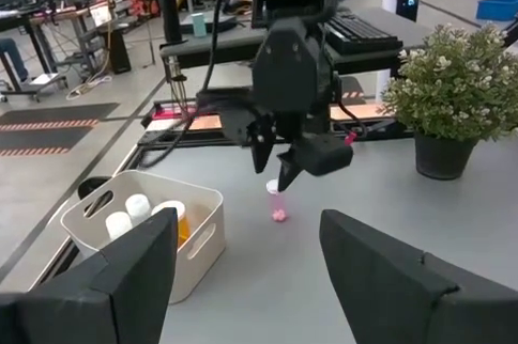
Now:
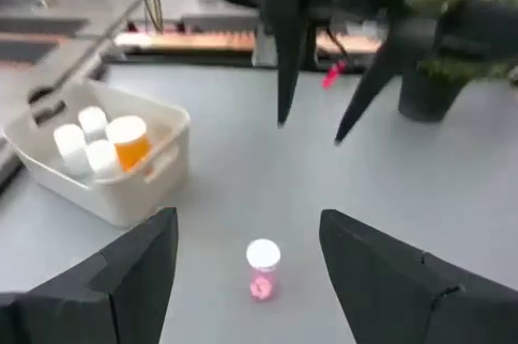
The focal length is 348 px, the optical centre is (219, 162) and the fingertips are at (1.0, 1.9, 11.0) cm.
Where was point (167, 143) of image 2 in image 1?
[205, 222]
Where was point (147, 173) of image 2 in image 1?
[189, 250]
